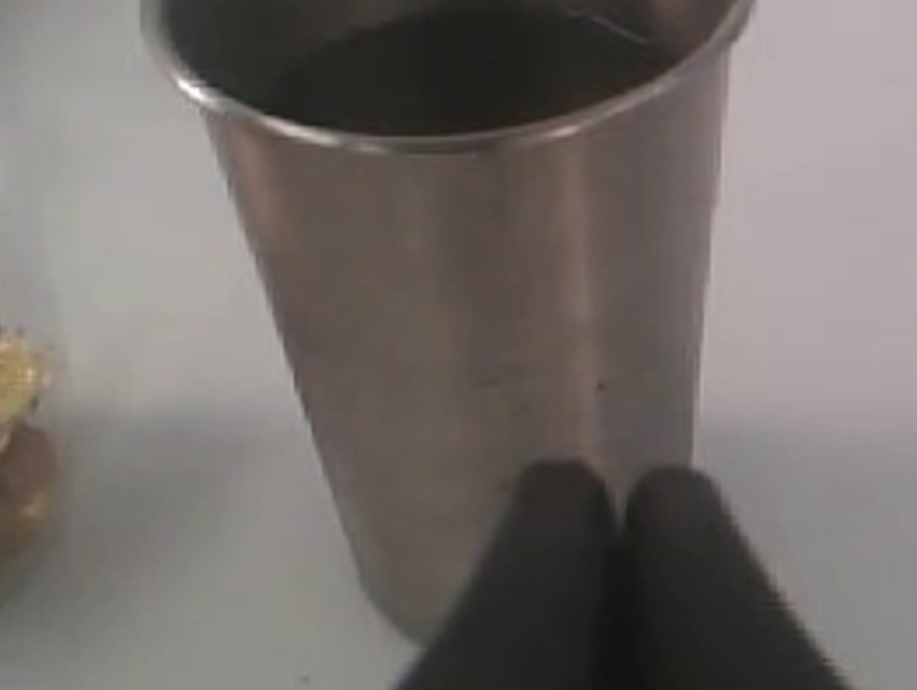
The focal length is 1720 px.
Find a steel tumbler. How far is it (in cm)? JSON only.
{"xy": [463, 183], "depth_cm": 21.6}
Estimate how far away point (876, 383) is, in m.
0.35
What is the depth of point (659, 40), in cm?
27.5
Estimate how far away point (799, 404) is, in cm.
34.5
